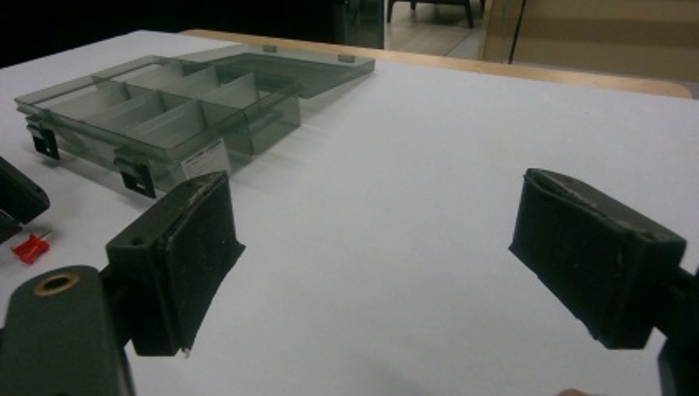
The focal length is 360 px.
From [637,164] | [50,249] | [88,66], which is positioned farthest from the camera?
[88,66]

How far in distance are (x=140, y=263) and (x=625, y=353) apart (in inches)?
6.98

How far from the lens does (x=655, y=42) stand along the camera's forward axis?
1188mm

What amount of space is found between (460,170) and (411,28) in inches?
132.00

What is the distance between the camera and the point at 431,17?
3487 millimetres

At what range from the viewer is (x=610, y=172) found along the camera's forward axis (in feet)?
0.79

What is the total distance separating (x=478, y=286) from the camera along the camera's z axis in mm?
175

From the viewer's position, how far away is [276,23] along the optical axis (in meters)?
1.35

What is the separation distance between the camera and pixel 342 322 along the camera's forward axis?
164mm

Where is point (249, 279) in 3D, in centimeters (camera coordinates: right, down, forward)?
(-5.2, 4.3, 18.6)

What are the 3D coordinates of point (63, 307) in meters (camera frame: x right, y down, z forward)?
(-0.044, 0.017, 0.055)

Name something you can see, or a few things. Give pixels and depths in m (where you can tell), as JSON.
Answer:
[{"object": "small white label", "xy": [203, 157], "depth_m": 0.230}, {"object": "clear compartment box", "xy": [164, 108]}]

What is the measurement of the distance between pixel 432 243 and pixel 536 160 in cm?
11.6

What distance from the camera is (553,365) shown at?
143mm

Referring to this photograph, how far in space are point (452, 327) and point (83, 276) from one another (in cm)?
14.1

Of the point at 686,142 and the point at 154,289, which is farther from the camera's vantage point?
the point at 686,142

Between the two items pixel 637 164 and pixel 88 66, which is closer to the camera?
pixel 637 164

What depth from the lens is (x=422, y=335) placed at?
0.16 metres
